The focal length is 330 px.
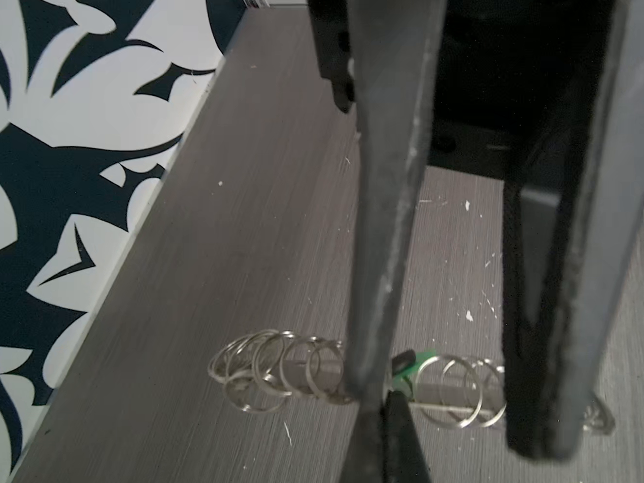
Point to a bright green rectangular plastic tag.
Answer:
[423, 356]

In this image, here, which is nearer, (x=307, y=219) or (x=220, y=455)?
(x=220, y=455)

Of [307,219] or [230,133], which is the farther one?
[230,133]

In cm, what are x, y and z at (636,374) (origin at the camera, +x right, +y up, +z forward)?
(32.1, -12.9, 28.5)

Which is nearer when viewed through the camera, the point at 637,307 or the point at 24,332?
the point at 637,307

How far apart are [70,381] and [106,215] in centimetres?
22.1

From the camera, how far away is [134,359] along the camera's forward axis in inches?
19.51

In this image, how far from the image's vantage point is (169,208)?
580 mm

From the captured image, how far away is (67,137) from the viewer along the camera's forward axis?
51.5 cm

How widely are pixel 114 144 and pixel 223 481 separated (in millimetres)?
475

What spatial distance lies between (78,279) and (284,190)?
1.057 feet

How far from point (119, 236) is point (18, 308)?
0.468 feet

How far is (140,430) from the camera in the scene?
1.496 feet

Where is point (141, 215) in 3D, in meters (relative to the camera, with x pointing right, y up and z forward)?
(-0.297, 0.043, 0.620)

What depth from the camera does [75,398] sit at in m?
0.504

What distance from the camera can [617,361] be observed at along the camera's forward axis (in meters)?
0.294

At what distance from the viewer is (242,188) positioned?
0.544 meters

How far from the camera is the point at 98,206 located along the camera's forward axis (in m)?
0.562
